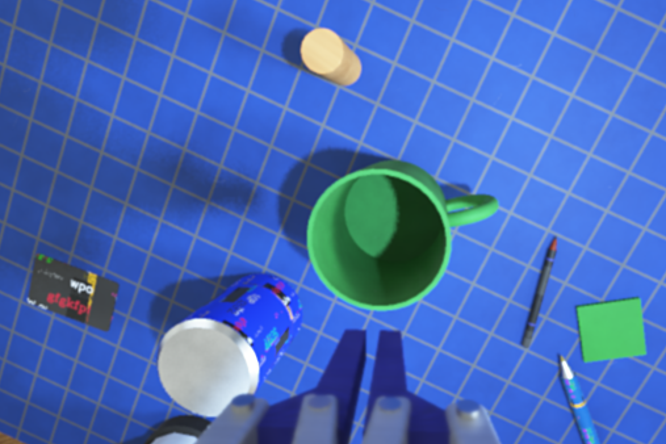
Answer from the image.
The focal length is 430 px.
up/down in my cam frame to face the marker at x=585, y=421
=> down
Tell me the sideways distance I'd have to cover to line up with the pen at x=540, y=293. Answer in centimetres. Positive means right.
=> +12.3
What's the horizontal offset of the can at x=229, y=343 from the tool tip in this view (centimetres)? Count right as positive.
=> -11.1
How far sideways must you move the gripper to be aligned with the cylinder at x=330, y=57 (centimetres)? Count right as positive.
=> -4.3
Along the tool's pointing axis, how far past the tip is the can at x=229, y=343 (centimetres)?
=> 15.2
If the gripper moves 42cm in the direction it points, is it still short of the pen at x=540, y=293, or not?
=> no
